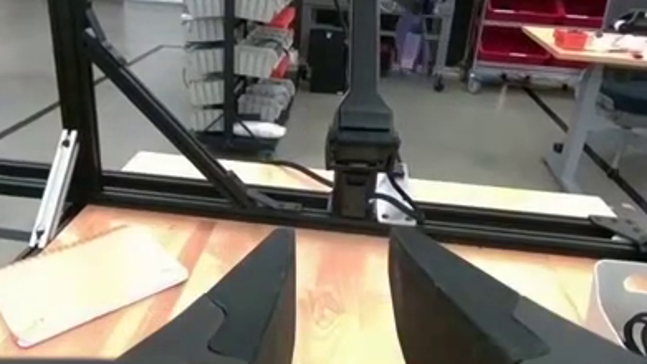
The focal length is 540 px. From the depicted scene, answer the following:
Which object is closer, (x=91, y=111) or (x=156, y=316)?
(x=156, y=316)

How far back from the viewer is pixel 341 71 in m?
3.722

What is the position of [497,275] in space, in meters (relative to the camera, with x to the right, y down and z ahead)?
(0.196, 0.105, 0.626)

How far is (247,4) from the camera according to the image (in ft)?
8.139

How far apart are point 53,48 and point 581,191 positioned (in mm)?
2696

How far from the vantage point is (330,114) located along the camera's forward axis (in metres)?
3.316

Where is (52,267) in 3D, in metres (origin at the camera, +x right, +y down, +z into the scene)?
(-0.288, 0.091, 0.553)

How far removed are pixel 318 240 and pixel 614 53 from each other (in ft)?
6.749

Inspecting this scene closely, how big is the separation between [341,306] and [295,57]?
10.002 feet

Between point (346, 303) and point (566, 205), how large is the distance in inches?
15.73

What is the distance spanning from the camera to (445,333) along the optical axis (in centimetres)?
7.8

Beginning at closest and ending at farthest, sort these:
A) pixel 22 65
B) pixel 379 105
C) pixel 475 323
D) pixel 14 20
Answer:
pixel 475 323 → pixel 379 105 → pixel 22 65 → pixel 14 20

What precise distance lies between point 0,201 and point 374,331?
2.236 m

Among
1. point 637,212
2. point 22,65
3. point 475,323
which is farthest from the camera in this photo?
point 22,65

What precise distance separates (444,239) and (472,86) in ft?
12.185

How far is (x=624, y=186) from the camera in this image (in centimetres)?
285.7

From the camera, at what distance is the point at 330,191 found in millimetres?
762

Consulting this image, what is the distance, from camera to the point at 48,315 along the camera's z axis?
49.3cm

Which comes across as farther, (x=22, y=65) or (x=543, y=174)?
(x=22, y=65)

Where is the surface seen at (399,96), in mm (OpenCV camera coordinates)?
(552, -628, 3955)

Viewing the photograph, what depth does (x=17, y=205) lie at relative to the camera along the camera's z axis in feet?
7.221

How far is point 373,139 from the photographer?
64.0 cm

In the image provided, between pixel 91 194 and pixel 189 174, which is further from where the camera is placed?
pixel 189 174
